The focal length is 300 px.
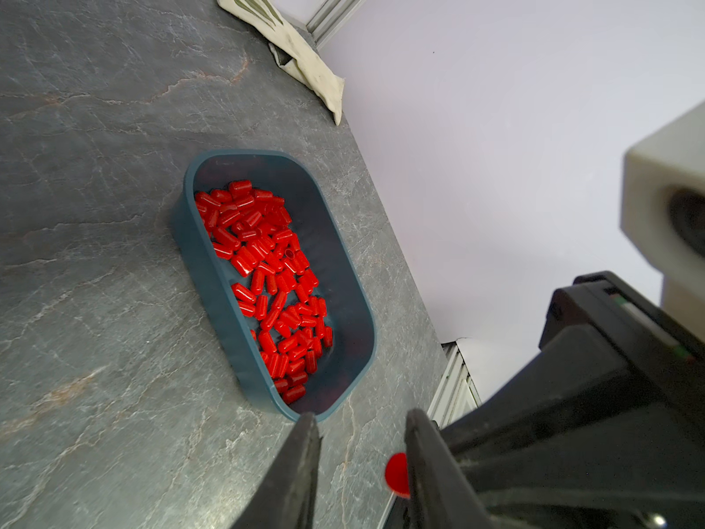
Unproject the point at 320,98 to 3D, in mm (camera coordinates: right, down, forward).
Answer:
(-60, -291, 555)

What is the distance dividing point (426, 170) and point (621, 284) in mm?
548

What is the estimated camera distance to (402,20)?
1.903 feet

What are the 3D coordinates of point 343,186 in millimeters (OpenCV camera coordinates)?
(-14, -130, 526)

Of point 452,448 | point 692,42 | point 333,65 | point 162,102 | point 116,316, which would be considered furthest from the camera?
point 333,65

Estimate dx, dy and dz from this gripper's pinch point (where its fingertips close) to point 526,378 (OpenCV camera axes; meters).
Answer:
(0.057, -0.014, 0.003)

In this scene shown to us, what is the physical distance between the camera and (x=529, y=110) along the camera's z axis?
52.0cm

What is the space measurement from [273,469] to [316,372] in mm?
283

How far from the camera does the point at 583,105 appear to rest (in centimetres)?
48.6

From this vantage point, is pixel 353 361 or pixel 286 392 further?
pixel 353 361

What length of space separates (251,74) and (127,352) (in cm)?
37.8

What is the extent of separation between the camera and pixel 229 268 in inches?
12.02

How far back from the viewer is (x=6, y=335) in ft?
0.609

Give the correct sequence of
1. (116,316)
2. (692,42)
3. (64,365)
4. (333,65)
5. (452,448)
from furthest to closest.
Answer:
(333,65), (692,42), (116,316), (64,365), (452,448)

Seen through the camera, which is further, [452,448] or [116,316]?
[116,316]

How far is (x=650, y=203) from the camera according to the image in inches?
2.34

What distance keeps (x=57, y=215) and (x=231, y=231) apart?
5.19 inches

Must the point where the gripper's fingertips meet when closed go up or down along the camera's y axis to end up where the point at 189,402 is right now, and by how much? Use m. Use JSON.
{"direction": "down", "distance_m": 0.057}

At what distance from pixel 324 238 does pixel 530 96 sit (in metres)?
0.450

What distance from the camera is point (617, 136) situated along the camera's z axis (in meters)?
0.475

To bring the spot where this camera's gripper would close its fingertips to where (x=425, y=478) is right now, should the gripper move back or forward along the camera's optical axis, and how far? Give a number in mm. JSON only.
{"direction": "back", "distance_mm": 25}

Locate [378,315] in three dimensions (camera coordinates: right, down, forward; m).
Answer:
(0.044, 0.078, 0.491)

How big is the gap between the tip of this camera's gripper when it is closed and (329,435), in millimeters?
284

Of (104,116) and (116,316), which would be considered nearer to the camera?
(116,316)

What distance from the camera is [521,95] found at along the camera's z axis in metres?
0.521

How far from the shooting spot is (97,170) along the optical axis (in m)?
0.247

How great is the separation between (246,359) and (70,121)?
0.758ft
